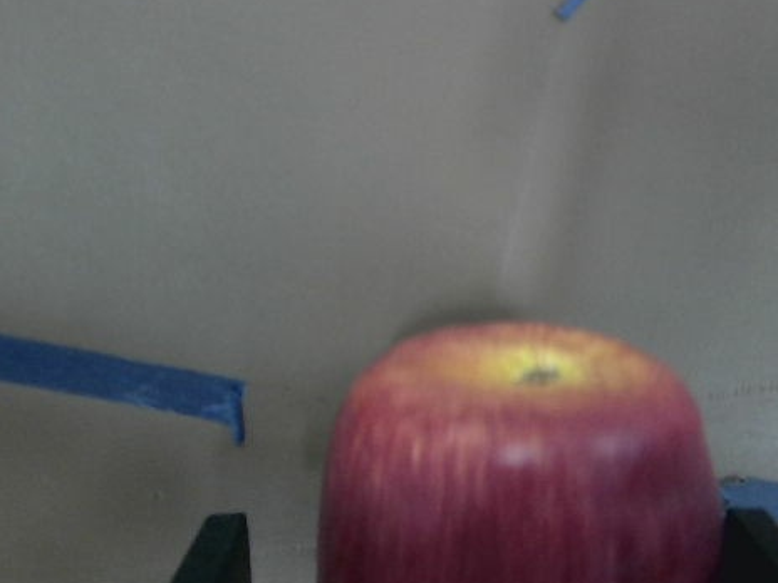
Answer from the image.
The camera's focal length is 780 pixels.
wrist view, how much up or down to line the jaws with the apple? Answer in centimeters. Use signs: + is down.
-1.7
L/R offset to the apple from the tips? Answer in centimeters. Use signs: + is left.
-0.5
